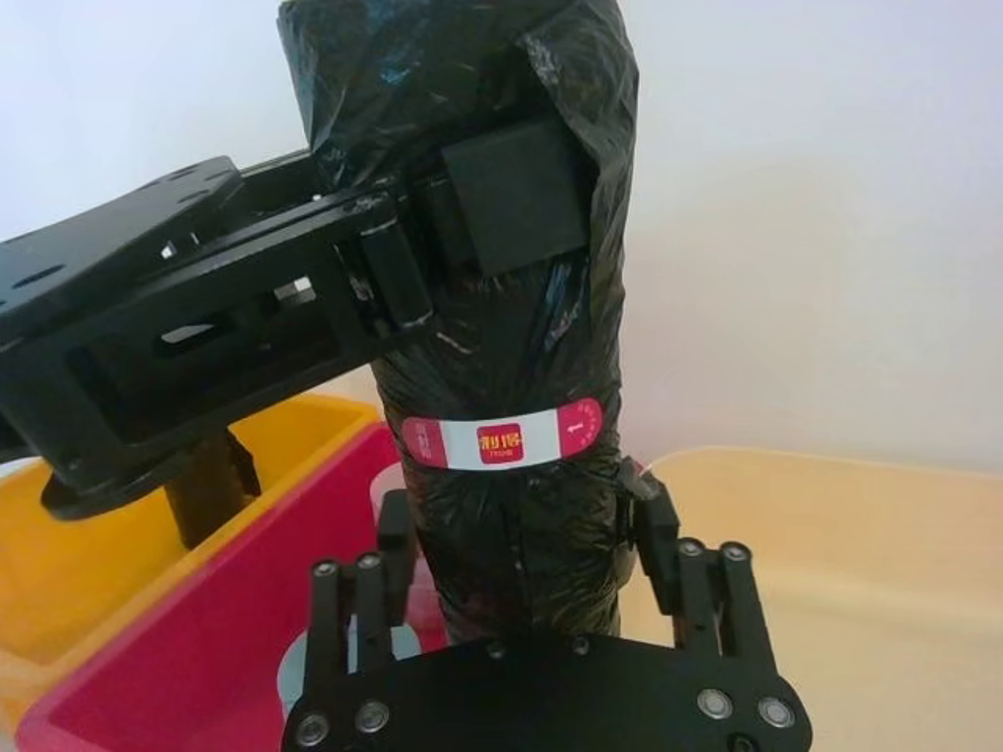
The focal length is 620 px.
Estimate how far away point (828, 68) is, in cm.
30.9
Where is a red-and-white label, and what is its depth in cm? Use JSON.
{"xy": [552, 434], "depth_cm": 12.1}
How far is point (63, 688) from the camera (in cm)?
22.7
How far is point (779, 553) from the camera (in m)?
0.351
